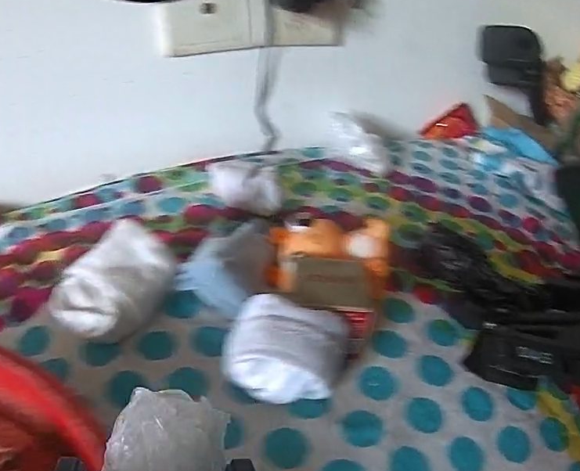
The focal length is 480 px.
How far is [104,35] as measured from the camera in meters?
0.37

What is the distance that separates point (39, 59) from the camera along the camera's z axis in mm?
357

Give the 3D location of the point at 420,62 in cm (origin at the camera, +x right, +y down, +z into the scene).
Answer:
(16.2, -20.6, 53.2)

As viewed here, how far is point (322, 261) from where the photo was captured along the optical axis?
29.3 cm

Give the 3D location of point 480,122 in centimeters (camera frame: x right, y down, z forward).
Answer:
(26.8, -16.5, 62.2)

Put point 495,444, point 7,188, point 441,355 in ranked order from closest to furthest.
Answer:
point 495,444, point 441,355, point 7,188

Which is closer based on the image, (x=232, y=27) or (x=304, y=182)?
(x=232, y=27)

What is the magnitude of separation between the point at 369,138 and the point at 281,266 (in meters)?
0.21

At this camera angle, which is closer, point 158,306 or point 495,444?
point 495,444

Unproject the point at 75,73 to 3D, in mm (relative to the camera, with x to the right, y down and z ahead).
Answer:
(-175, -151, 380)

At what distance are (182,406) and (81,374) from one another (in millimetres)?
175

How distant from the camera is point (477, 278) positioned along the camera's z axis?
0.30m

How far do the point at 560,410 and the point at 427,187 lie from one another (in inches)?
10.39

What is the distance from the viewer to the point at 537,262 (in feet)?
1.30

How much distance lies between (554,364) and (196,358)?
206mm

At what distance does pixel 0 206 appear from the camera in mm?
405

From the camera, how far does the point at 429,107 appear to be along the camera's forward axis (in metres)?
0.57

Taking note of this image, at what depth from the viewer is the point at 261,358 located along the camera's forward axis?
0.23 m

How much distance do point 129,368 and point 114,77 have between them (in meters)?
0.27

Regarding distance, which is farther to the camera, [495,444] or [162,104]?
[162,104]

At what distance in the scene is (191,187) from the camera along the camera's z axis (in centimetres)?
44.0

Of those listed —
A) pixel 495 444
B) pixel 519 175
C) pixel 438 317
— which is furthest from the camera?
pixel 519 175

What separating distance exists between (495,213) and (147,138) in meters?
0.35
